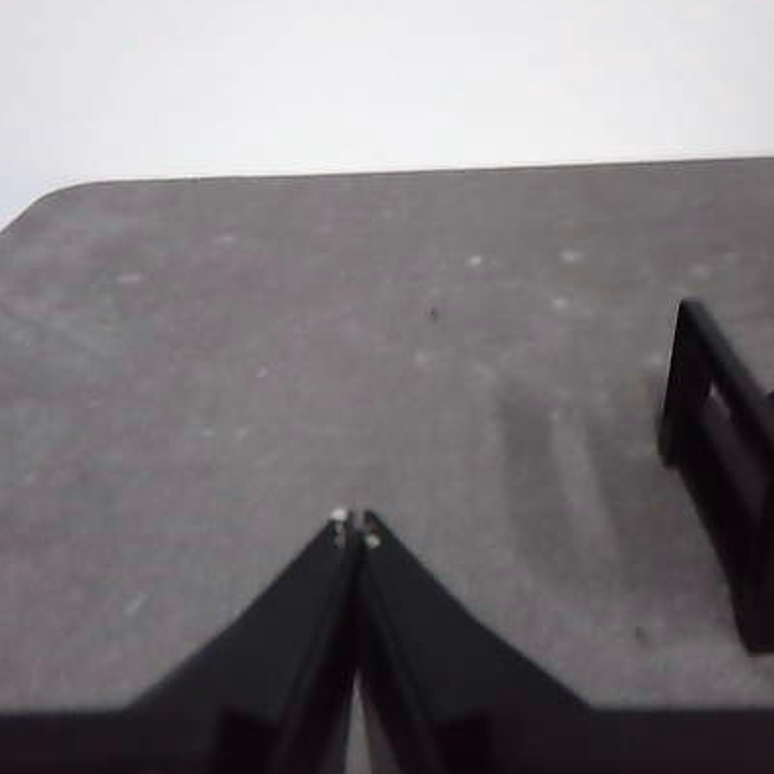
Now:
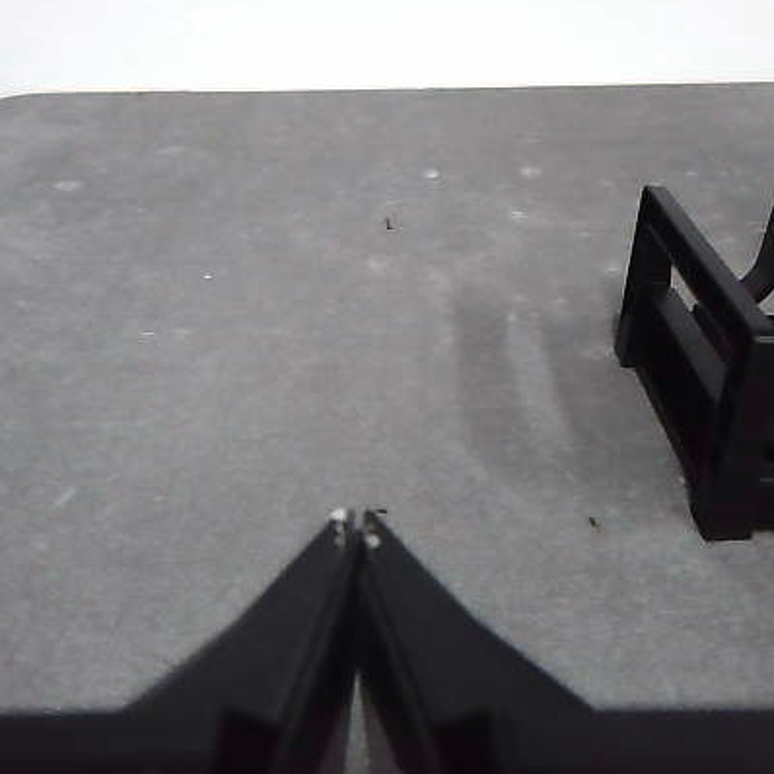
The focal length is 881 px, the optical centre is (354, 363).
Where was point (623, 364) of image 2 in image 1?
[667, 465]
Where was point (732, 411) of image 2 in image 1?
[771, 533]
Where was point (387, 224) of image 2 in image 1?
[434, 315]
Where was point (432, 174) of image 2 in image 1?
[476, 260]
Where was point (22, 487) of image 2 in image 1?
[96, 594]
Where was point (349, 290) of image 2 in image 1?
[398, 386]
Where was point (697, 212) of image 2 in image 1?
[738, 299]
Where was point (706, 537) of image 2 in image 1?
[751, 650]
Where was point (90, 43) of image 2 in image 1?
[149, 135]
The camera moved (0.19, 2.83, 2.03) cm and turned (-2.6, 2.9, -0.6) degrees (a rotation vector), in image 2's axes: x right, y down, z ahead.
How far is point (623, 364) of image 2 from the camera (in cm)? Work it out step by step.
In image 1: (667, 465)
Lens distortion: small
Corrected for the turn = (667, 465) rotated by (2.6, -2.9, 0.6) degrees = (616, 426)
Parallax in y = 426 - 364 = 62 px
Pixels from centre = 426 - 363 = 63 px
Depth = (focal length * move down - pixels from centre * move ahead) / parallax = (881 * 2.83 - 63 * 2.03) / 62 = (2493.23 - 127.89) / 62 = 2365.34 / 62 = 38.2 cm
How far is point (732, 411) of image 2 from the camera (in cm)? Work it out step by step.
In image 1: (771, 533)
Lens distortion: small
Corrected for the turn = (771, 533) rotated by (2.6, -2.9, 0.6) degrees = (713, 493)
Parallax in y = 493 - 411 = 82 px
Pixels from centre = 493 - 363 = 130 px
Depth = (focal length * move down - pixels from centre * move ahead) / parallax = (881 * 2.83 - 130 * 2.03) / 82 = (2493.23 - 263.9) / 82 = 2229.33 / 82 = 27.2 cm
